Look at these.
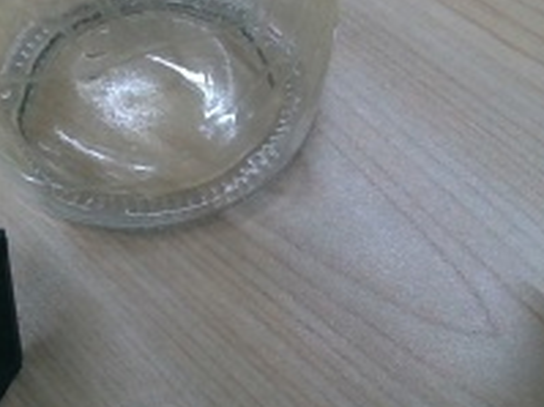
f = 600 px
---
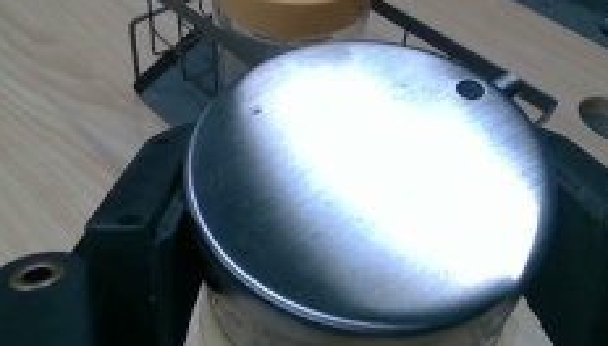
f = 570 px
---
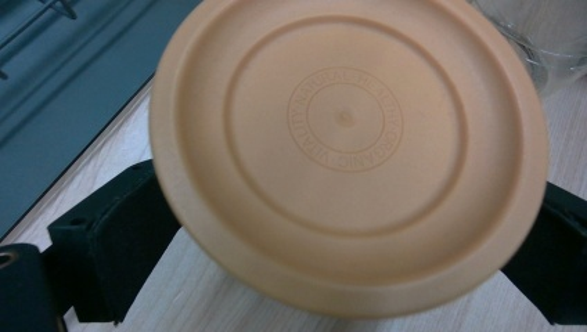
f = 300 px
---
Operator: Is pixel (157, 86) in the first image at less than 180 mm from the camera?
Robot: Yes.
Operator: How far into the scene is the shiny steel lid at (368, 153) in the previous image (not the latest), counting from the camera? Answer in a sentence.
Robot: I'd say 74 mm.
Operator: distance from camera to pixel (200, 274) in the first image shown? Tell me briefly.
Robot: Roughly 101 mm.
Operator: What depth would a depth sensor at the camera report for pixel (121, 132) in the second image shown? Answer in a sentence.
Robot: Pixel (121, 132) in the second image shown sits about 366 mm away.
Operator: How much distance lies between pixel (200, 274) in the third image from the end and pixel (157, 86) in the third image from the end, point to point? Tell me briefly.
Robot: Estimated: 40 mm.
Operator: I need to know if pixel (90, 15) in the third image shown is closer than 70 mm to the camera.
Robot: No.
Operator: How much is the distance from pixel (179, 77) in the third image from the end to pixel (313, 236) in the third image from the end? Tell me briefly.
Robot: roughly 42 mm
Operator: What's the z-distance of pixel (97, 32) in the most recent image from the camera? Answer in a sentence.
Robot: It's about 152 mm away.
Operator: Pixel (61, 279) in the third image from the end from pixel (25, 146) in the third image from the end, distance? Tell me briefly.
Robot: 28 mm or so.
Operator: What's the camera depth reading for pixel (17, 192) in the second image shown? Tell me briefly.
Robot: Roughly 328 mm from the viewpoint.
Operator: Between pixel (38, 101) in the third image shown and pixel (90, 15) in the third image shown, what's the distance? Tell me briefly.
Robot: ~52 mm
